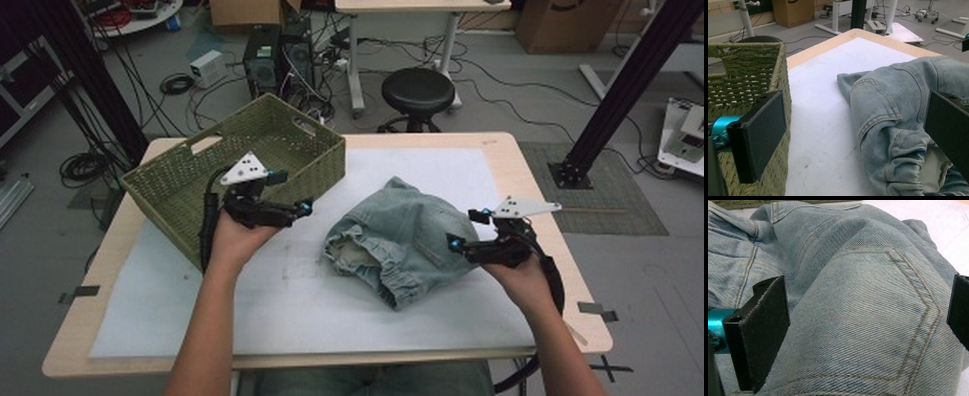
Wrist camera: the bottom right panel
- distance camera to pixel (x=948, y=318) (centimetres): 11.2
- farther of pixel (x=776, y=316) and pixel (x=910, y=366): pixel (x=910, y=366)
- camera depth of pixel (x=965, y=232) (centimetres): 30.2
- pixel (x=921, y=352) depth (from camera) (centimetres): 12.5
